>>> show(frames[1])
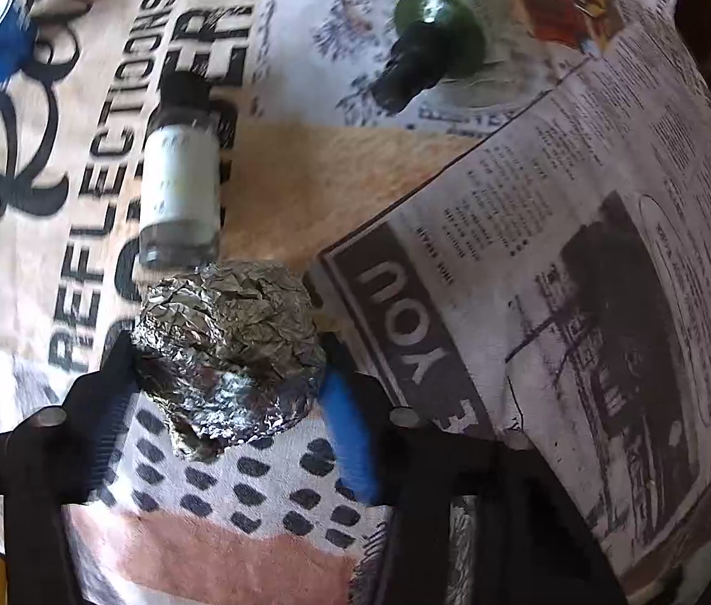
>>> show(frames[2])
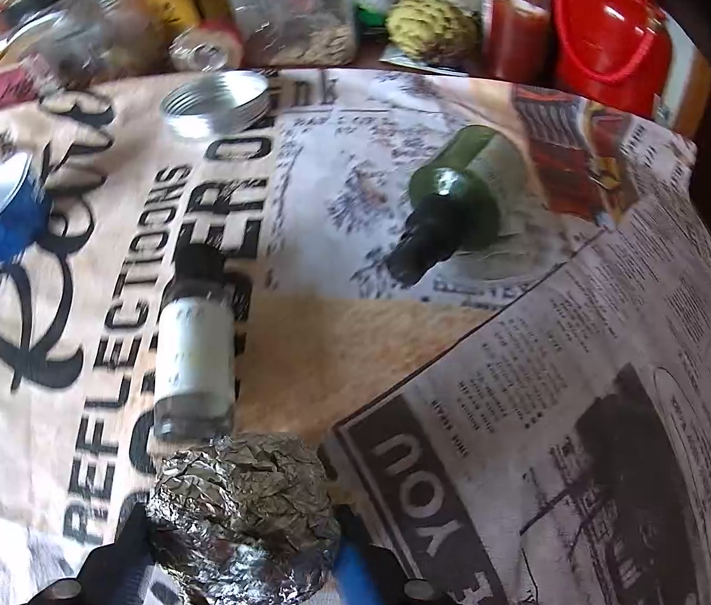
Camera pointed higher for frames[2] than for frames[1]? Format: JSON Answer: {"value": "yes"}
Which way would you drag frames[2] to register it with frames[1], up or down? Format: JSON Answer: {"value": "up"}
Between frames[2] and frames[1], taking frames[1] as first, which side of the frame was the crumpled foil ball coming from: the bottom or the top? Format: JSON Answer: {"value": "the top"}
